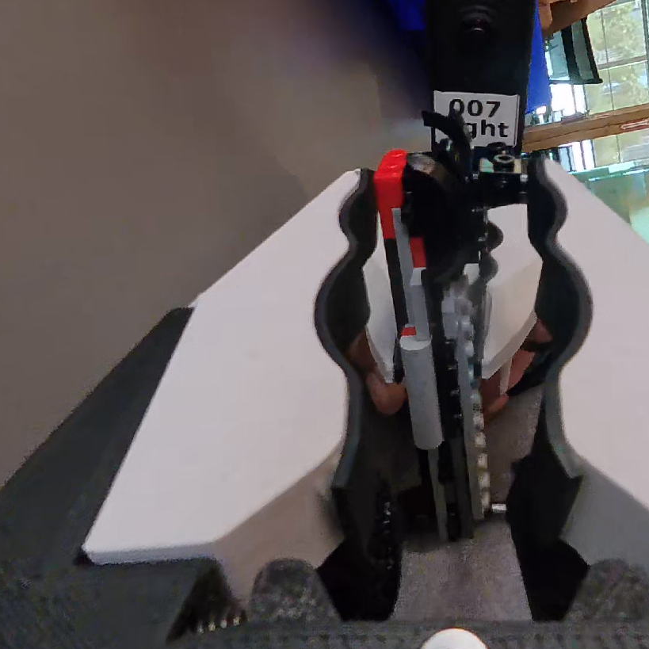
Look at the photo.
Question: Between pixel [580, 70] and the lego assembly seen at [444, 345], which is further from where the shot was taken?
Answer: Pixel [580, 70] is more distant.

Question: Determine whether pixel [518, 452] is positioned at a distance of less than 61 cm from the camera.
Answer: Yes.

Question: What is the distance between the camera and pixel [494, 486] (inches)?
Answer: The depth is 12.6 in.

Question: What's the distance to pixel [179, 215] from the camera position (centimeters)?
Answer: The depth is 19.1 cm.

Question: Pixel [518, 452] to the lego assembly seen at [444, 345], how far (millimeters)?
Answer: I'd say 192 mm.

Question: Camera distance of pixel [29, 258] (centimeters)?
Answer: Maybe 14.4 cm.

